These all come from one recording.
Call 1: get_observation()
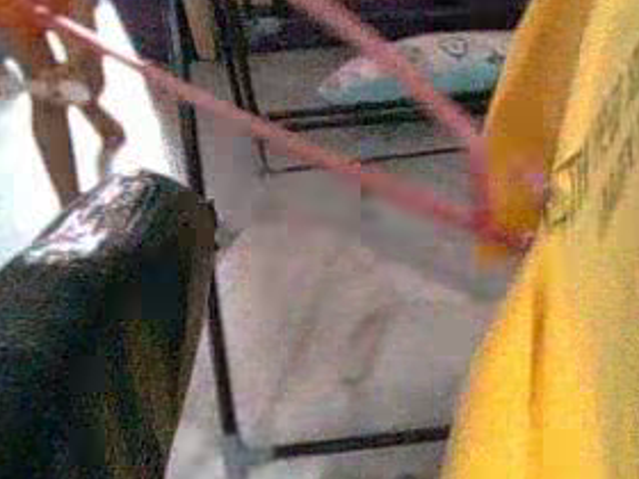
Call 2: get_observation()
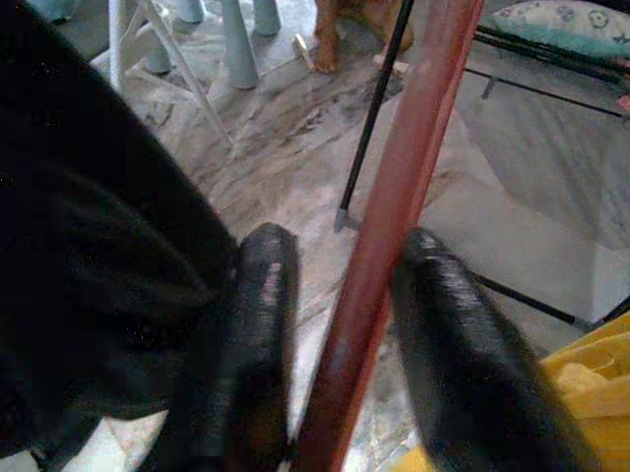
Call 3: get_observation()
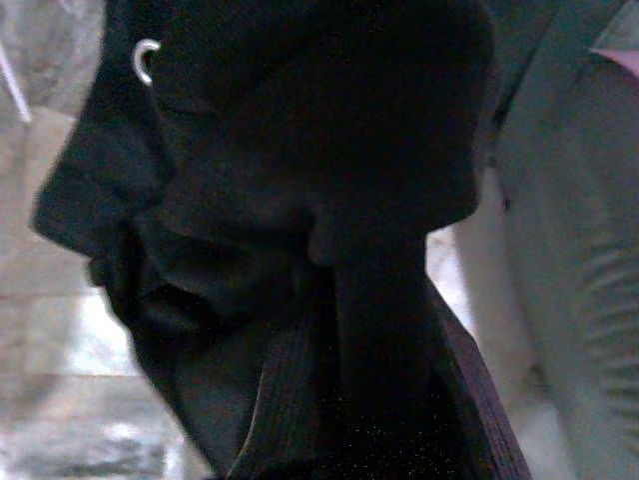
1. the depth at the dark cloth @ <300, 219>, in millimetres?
62 mm
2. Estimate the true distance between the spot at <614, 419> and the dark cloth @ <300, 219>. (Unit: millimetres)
603 mm
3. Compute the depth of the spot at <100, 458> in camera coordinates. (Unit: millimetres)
689 mm
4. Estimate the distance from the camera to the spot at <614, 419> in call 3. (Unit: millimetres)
490 mm
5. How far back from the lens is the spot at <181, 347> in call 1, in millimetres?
95 mm
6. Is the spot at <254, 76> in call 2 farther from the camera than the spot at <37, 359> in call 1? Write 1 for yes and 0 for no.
1
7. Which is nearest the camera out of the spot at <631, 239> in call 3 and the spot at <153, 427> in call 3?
the spot at <631, 239> in call 3
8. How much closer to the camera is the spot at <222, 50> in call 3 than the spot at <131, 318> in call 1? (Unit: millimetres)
21 mm
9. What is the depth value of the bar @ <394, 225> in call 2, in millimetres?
89 mm
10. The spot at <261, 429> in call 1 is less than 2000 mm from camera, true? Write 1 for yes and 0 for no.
1
